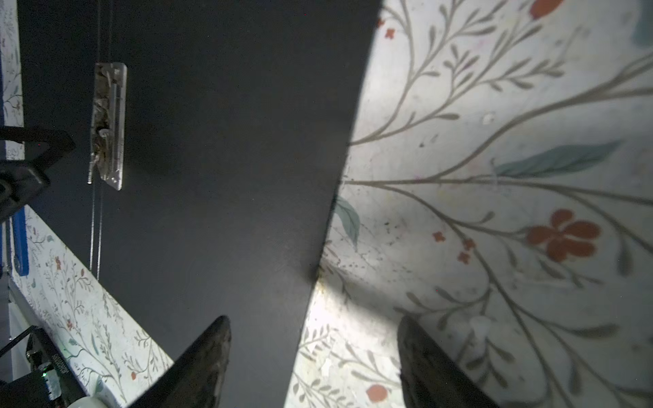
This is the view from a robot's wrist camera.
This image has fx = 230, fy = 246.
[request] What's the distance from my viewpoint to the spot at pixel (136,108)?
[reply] 7.2 inches
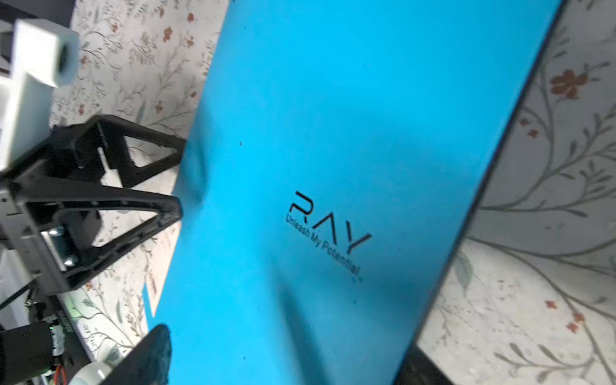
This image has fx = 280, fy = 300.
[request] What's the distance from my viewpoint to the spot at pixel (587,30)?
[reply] 5.9 inches
